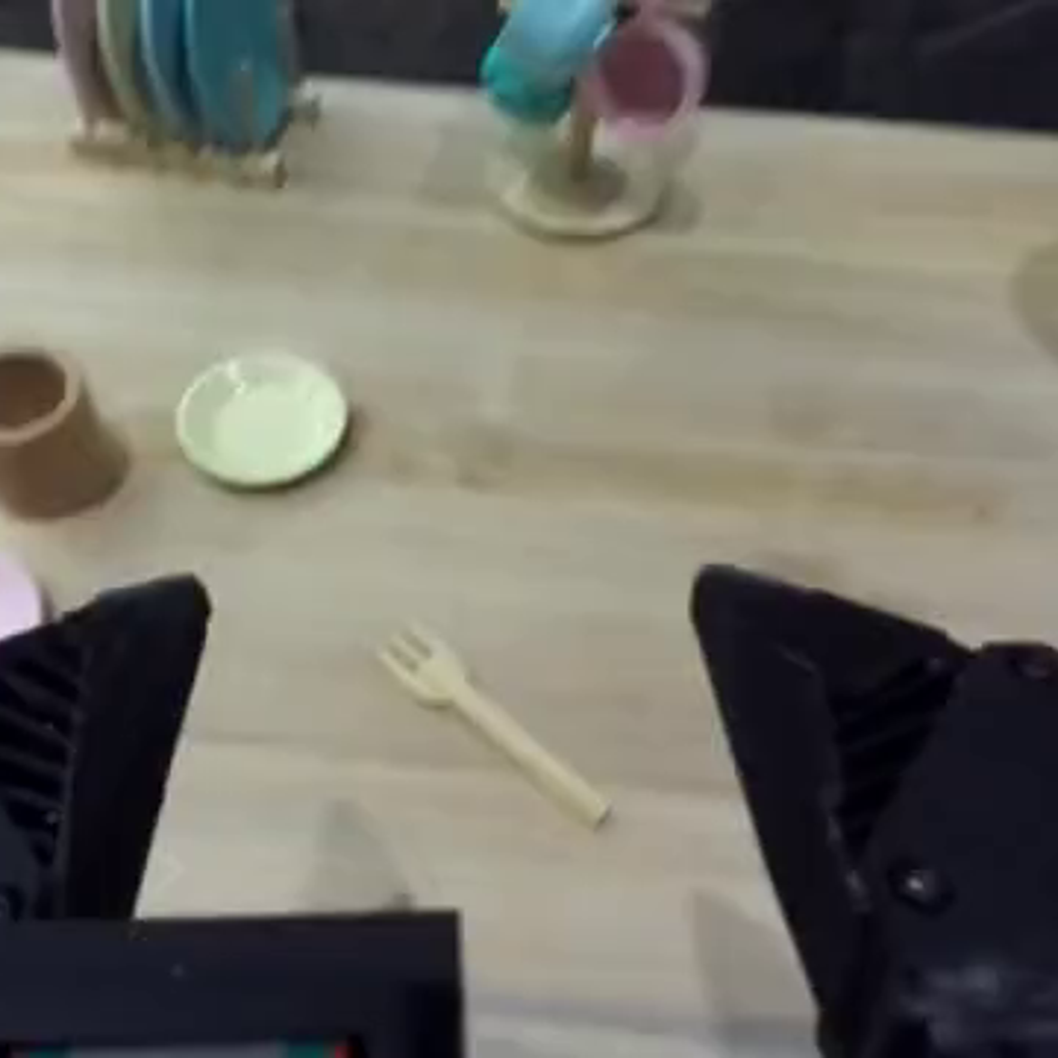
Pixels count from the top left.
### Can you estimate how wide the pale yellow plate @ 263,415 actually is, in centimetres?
About 8.0 centimetres.

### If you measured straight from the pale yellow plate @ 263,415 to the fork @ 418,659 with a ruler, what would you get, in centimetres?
About 15.0 centimetres.

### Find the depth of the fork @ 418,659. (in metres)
About 0.442 metres.

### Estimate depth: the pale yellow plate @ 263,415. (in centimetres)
About 51.5 centimetres.

